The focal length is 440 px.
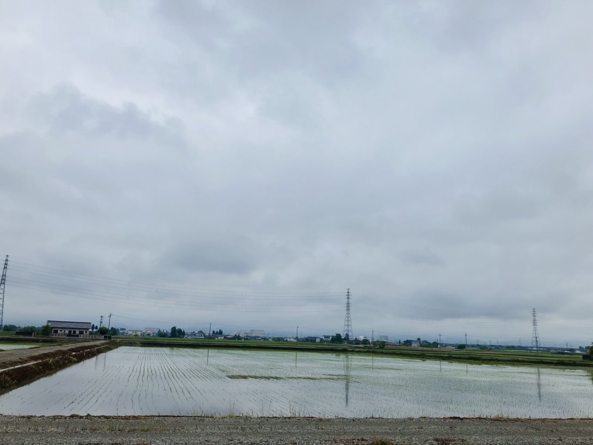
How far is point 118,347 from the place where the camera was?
7719 centimetres

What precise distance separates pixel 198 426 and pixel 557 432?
1332cm

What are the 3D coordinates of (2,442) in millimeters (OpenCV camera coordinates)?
(-8070, 6037, 12062)

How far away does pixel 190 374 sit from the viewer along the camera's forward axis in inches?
1399

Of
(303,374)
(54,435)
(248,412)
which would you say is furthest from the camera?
(303,374)

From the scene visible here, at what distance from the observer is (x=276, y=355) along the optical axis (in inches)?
2758

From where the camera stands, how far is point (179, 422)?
15.8 m

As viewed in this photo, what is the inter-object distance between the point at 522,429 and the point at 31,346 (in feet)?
193

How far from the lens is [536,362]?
73.6 metres

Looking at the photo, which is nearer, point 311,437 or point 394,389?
point 311,437

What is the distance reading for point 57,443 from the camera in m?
12.1

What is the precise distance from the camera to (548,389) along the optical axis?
113 feet

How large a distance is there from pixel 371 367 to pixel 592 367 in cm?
3846

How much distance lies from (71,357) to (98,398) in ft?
81.3

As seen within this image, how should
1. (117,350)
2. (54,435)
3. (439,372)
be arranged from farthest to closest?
(117,350) > (439,372) > (54,435)

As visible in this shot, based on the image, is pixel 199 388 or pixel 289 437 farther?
pixel 199 388

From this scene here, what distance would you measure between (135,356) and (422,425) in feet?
154

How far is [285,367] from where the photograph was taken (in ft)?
152

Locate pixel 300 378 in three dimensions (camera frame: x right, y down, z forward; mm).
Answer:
(298, 12528, 35344)

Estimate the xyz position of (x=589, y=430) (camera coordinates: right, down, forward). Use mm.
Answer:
(11576, 8216, 17391)

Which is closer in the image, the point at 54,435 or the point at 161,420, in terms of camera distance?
the point at 54,435

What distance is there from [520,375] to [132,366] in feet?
132

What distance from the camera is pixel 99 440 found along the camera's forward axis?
41.7 feet
